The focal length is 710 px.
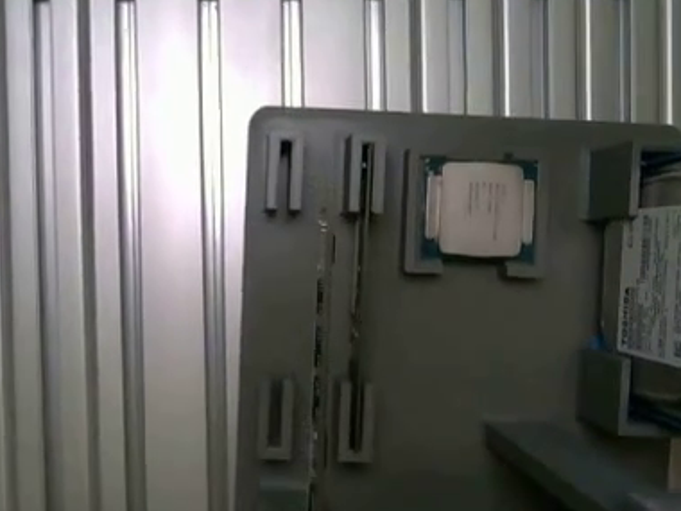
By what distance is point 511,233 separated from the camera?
33.0 cm

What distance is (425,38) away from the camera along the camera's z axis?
1.139 ft

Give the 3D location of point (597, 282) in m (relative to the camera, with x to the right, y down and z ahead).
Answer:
(0.120, 0.013, 0.347)

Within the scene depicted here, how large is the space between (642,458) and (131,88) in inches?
11.98

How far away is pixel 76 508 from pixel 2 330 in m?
0.093

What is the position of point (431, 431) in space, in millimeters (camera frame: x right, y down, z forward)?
(42, 82, 336)

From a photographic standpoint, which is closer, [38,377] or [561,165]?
[38,377]

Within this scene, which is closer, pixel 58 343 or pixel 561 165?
pixel 58 343

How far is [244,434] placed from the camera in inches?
12.71

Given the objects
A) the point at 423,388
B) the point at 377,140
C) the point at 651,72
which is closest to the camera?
the point at 377,140

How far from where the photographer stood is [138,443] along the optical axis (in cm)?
32.9

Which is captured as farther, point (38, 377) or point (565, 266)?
point (565, 266)

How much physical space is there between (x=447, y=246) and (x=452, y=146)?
0.048 m

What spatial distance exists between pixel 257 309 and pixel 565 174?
0.158 metres

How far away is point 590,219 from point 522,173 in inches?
1.65

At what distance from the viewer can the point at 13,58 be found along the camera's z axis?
1.055ft

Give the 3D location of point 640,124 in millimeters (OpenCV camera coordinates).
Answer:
(141, -62, 353)

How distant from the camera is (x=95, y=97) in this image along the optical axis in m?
0.327

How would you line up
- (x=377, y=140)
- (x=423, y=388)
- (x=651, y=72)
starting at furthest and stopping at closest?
1. (x=651, y=72)
2. (x=423, y=388)
3. (x=377, y=140)

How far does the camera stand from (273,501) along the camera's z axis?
31.8 centimetres

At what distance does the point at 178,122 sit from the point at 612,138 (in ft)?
0.674

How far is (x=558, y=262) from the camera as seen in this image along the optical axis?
0.345 meters

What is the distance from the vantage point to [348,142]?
1.056 feet
